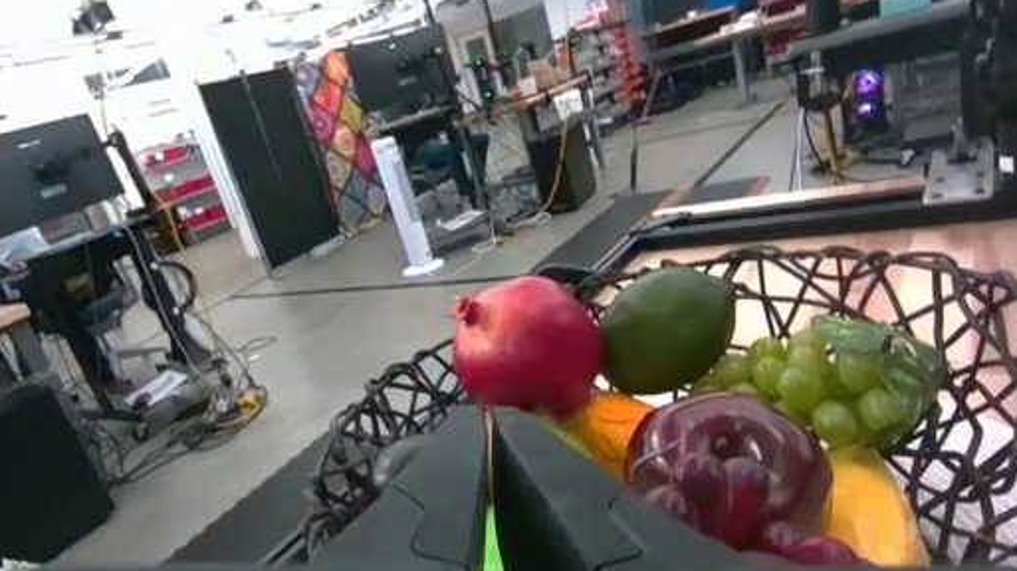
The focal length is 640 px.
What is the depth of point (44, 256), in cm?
293.0
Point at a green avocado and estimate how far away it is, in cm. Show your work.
Location: (667, 330)
Opposite edges: (602, 337), (734, 320)
Size in the image = √((734 - 602)² + (337 - 320)²) = 133 px
Actual size ≈ 6.8 cm
Distance = focal length × actual size / size in the image = 640 × 6.8 / 133 = 32.7 cm
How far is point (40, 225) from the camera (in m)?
2.871
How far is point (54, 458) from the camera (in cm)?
234.7
